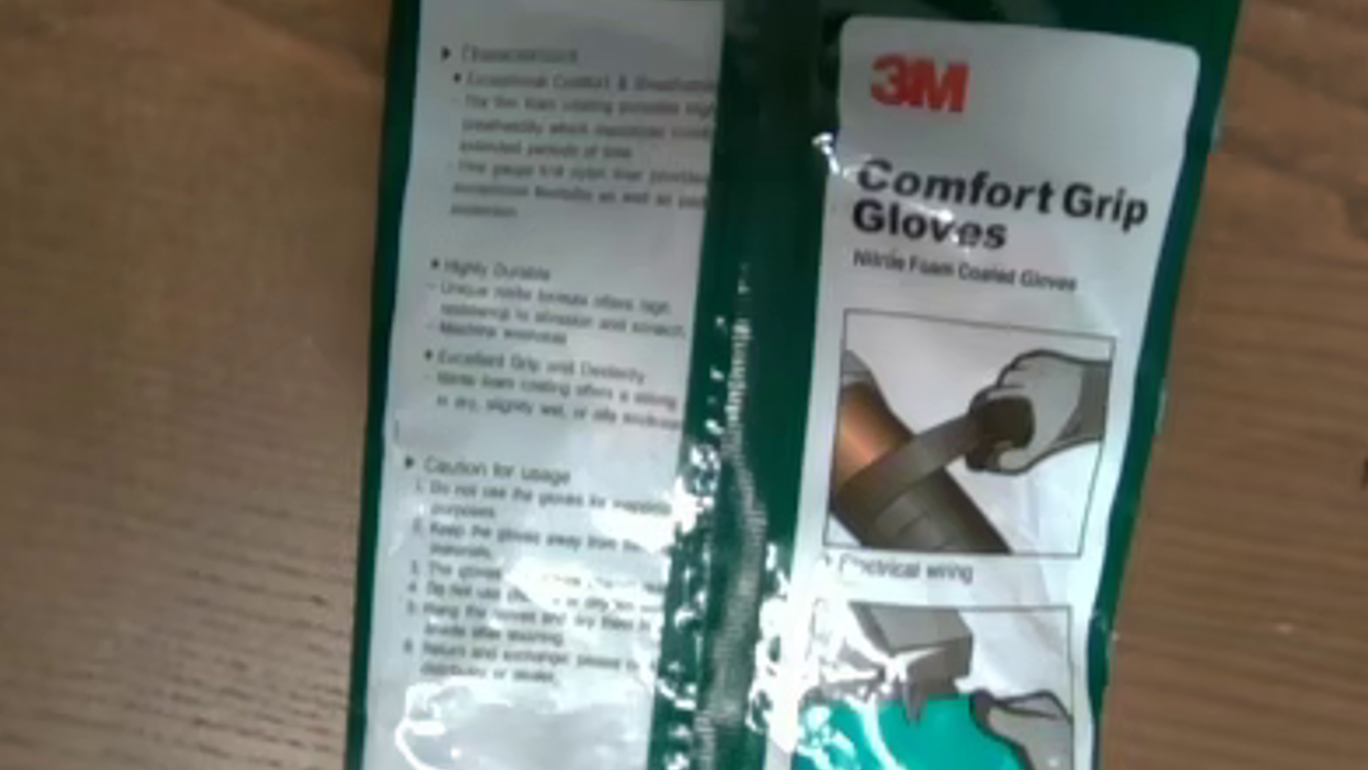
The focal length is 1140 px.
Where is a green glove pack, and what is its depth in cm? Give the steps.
Position in the image: (809, 50)
Opposite edges: (373, 421), (1142, 469)
Size in the image = √((1142 − 373)² + (469 − 421)²) = 770 px
Physical size ≈ 13.3 cm
Depth = focal length × physical size ÷ size in the image = 1140 × 13.3 ÷ 770 = 19.7 cm
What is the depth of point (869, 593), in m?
0.189
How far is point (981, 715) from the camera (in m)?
0.192
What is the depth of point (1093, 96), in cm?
18.2
